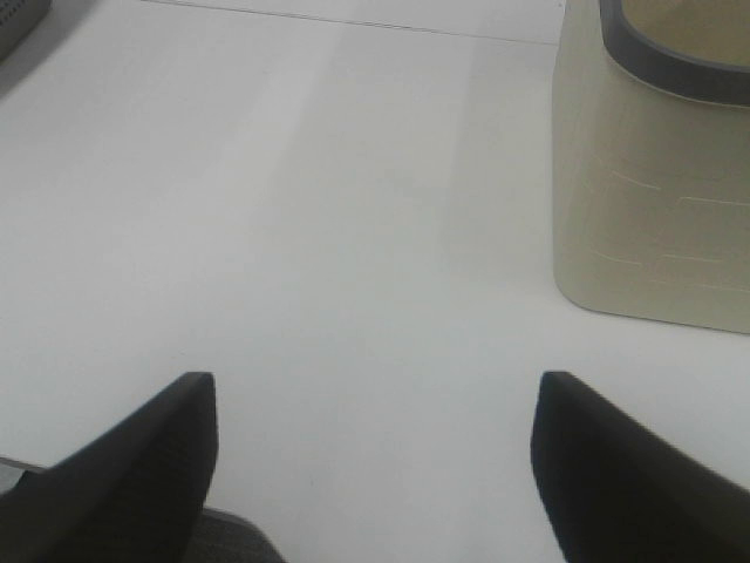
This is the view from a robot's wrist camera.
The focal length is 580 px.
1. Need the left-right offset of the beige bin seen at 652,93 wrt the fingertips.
13.5 centimetres right
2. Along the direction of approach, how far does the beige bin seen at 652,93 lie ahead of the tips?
Around 18.6 centimetres
